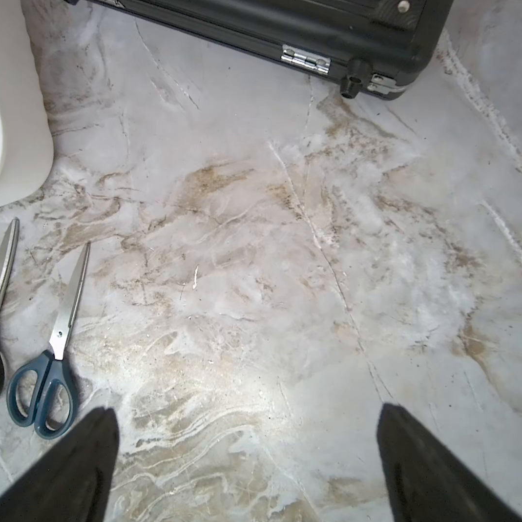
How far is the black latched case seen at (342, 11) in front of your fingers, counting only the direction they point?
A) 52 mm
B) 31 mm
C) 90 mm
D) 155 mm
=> D) 155 mm
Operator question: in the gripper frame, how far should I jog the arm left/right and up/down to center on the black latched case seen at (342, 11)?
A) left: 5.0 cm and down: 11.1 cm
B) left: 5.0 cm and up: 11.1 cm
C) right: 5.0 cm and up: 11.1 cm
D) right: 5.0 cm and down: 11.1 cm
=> C) right: 5.0 cm and up: 11.1 cm
